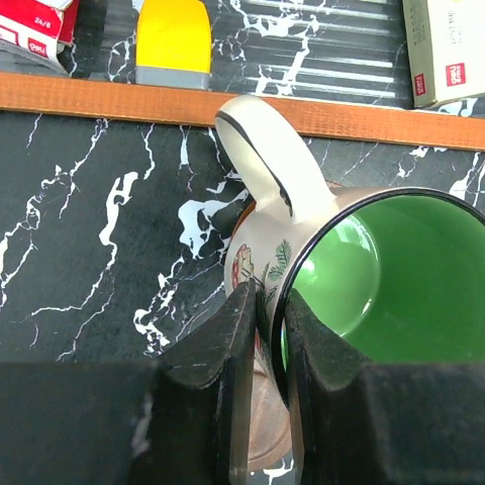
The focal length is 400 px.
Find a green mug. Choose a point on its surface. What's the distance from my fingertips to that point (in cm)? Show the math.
Where the fingertips would meet: pixel (269, 295), depth ~ 14.9 cm
Green mug: pixel (404, 270), depth ~ 20.5 cm
Forward = object depth - fingertip depth = 20.5 - 14.9 = 5.6 cm
Right of the fingertips ~ 6.9 cm
Down from the fingertips ~ -0.6 cm
Straight-line distance = sqrt(forward**2 + right**2 + down**2) = sqrt(5.6**2 + 6.9**2 + (-0.6)**2) = 8.9 cm
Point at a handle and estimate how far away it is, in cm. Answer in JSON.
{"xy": [276, 166], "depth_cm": 13.4}
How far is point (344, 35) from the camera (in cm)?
26.5
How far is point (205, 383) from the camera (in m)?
0.058
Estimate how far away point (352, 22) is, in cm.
26.4
